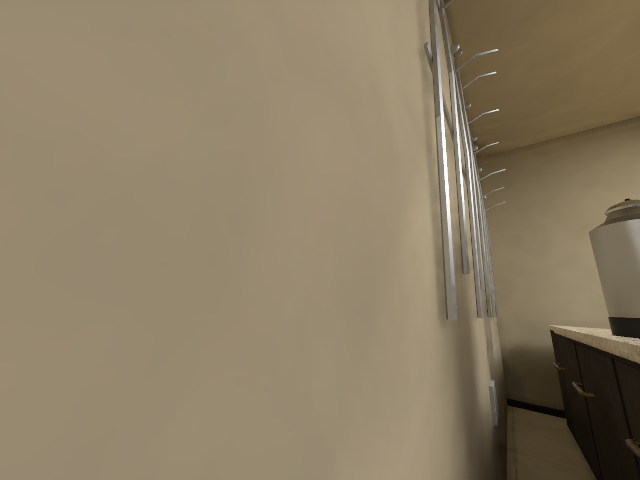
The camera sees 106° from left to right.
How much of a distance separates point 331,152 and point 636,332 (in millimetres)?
1767

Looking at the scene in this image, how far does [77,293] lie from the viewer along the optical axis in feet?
0.281

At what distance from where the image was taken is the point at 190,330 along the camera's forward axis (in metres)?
0.114

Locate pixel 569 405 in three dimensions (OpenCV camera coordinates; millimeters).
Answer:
(2117, 1404, 2051)

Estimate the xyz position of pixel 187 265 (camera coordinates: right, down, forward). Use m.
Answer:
(-0.064, 0.012, 0.117)

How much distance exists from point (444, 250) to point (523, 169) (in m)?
3.682

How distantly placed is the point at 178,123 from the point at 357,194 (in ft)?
0.624

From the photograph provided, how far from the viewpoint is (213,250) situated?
0.128 metres

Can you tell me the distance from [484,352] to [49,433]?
1597mm

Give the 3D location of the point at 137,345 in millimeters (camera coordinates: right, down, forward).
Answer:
(-74, 43, 98)

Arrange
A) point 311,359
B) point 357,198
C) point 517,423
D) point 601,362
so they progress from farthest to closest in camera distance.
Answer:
point 517,423 > point 601,362 > point 357,198 > point 311,359

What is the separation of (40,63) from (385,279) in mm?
311

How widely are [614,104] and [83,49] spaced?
4.254m

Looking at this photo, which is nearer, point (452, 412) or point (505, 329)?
point (452, 412)

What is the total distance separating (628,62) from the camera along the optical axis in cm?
213.1

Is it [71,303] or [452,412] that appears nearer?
[71,303]

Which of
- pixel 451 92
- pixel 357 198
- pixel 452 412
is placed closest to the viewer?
pixel 357 198

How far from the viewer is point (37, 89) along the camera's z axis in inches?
3.28

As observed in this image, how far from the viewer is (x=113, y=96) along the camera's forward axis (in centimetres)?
10.1

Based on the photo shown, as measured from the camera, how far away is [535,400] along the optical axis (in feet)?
8.609

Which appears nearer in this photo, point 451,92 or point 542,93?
point 451,92

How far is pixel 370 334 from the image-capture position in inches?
10.26

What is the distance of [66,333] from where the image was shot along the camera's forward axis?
8.2 cm
